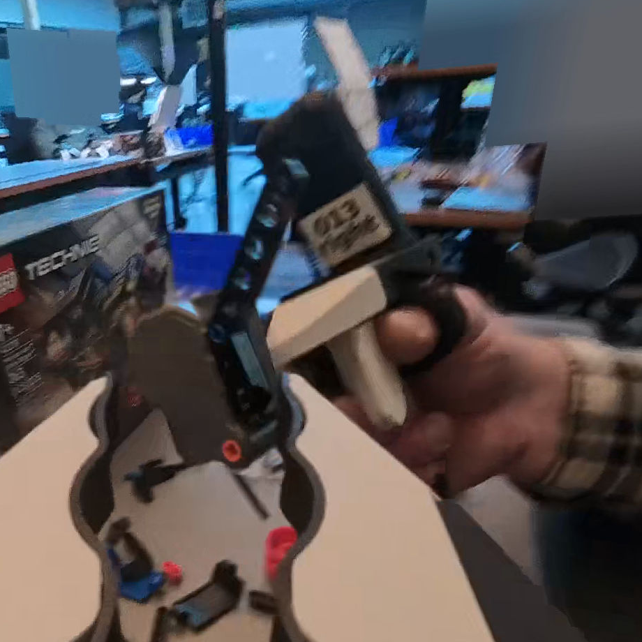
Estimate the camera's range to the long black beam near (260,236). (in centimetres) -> The camera is 14.0cm from the long black beam near (260,236).
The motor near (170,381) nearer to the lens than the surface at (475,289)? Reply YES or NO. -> YES
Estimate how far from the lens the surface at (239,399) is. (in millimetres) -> Roughly 157mm from the viewpoint.
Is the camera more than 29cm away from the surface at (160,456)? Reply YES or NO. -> YES
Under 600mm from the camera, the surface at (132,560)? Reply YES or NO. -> YES
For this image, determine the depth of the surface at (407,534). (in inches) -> Somewhere near 3.4in.
